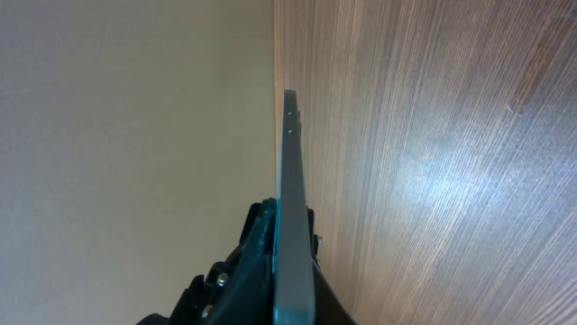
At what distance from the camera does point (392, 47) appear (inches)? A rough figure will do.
15 inches
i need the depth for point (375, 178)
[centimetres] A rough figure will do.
48 centimetres
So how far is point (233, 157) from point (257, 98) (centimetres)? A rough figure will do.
13 centimetres
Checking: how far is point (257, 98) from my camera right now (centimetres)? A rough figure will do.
57 centimetres
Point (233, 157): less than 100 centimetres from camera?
Yes
